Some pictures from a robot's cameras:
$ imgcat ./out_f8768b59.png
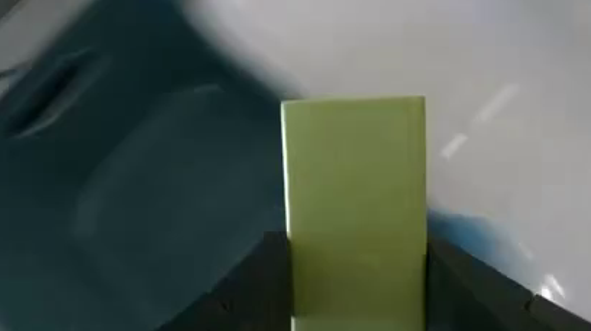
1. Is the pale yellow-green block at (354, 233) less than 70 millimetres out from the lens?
no
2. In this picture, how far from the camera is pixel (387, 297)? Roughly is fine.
approximately 101 millimetres
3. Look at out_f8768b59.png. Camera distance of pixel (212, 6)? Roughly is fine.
approximately 285 millimetres
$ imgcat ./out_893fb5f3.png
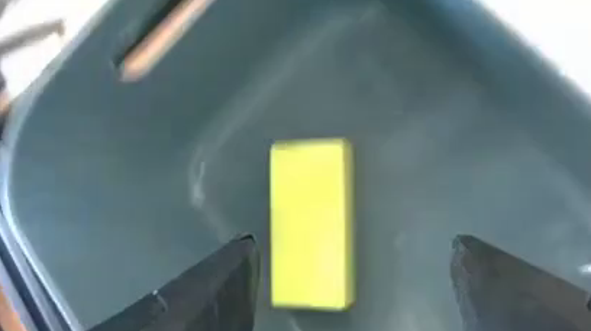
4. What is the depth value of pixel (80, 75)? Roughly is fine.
approximately 159 millimetres
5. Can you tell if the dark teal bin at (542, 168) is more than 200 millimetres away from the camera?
no
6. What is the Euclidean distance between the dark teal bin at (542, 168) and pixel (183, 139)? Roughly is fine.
approximately 146 millimetres
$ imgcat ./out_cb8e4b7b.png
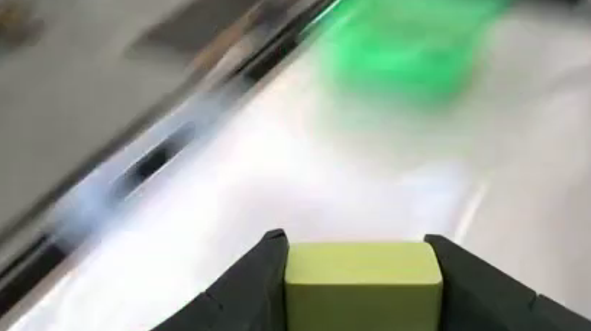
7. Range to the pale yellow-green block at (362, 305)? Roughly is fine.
approximately 87 millimetres
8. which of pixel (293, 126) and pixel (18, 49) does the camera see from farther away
pixel (18, 49)
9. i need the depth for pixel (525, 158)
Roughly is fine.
approximately 371 millimetres
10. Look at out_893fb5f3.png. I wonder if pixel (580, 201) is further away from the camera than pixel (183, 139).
no
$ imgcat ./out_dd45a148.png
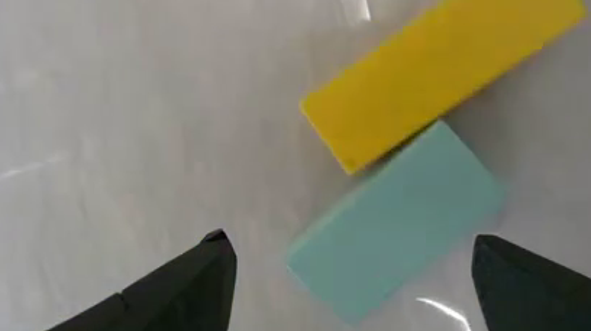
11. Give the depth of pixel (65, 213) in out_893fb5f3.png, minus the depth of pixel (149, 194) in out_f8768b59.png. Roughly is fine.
-84 millimetres
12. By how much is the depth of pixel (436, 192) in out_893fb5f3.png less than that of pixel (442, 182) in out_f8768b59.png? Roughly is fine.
50 millimetres
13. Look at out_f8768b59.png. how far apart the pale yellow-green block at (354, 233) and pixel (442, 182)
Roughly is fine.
approximately 144 millimetres
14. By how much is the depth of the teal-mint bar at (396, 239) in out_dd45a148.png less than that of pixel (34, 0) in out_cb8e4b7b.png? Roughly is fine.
2834 millimetres
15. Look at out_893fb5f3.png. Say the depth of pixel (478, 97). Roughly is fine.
approximately 180 millimetres
